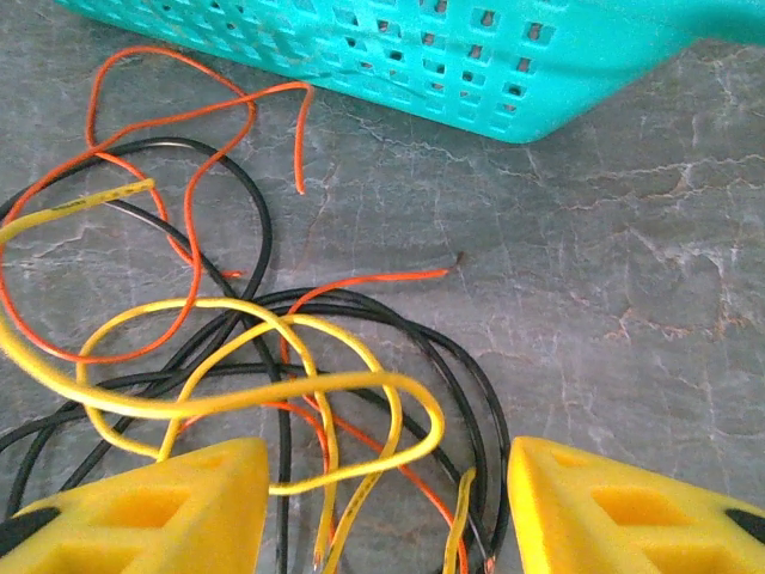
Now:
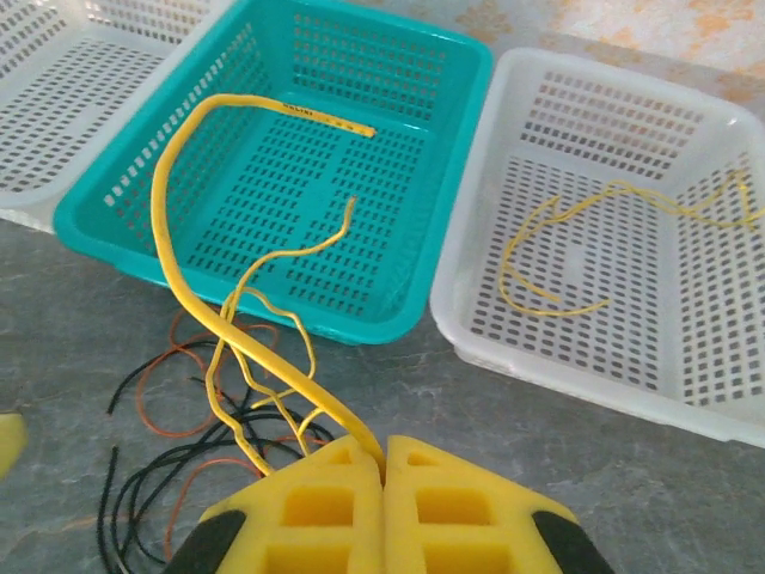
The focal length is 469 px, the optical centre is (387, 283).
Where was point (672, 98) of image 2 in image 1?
out of view
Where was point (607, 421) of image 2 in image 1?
out of view
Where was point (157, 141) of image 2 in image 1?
out of view
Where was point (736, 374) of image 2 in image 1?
out of view
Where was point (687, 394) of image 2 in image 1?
out of view
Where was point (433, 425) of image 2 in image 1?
[721, 339]
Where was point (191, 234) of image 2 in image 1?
out of view
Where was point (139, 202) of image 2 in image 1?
out of view
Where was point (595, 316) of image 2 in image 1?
out of view
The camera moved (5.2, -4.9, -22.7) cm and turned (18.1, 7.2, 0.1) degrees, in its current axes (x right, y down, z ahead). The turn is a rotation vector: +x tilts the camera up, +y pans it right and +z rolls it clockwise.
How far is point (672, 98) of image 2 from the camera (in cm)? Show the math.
Same point in image 1: out of view, so can't triangulate
Depth: about 46.1 cm
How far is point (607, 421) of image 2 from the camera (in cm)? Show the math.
Same point in image 1: out of view, so can't triangulate
Depth: about 39.1 cm
